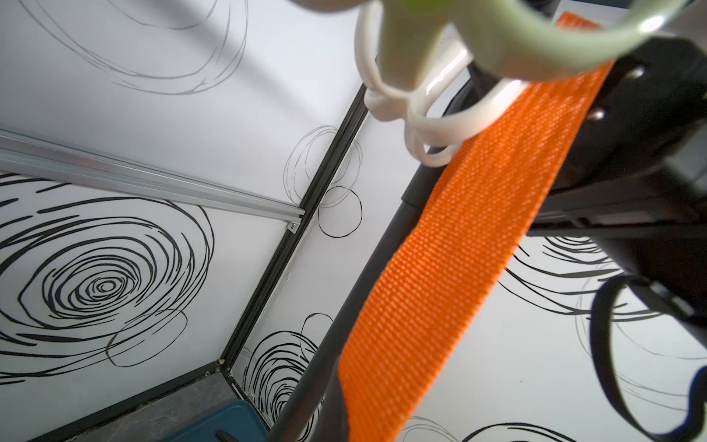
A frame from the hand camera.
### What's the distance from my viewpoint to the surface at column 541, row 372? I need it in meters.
Approx. 0.392 meters

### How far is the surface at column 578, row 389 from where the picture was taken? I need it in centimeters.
Approx. 37.2 centimeters

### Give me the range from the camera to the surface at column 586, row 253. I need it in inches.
Approx. 15.2 inches

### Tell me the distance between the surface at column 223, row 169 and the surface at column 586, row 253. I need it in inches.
Approx. 23.2 inches

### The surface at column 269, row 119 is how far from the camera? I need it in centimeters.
Approx. 41.8 centimeters

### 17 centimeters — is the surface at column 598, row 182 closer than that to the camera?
Yes

